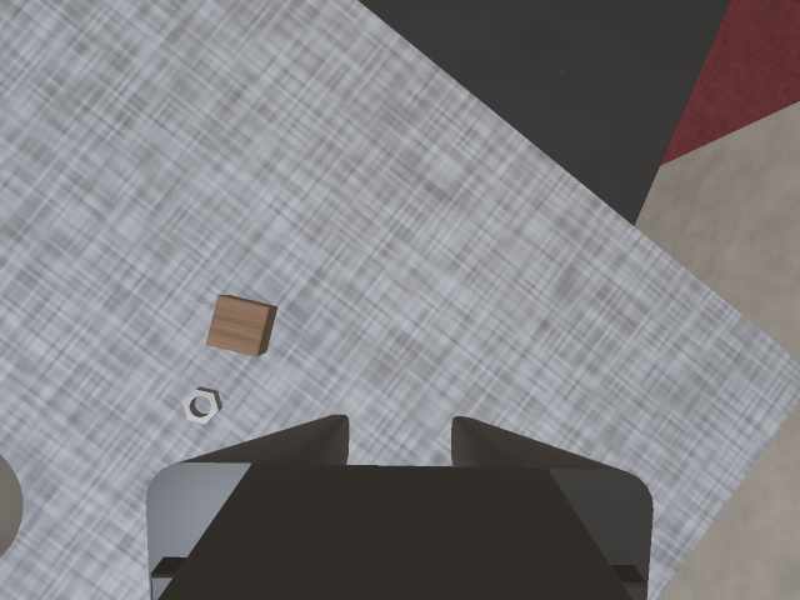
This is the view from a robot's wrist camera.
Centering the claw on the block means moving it 7.7 cm to the left and 2.6 cm up.
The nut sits 13.9 cm from the gripper's fingertips.
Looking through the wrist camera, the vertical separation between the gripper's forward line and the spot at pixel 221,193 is 9.2 cm up.
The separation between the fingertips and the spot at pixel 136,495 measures 17.4 cm.
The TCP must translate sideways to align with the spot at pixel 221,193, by 9.5 cm to the left.
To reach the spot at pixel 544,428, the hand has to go right.
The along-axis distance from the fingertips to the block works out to 7.4 cm.
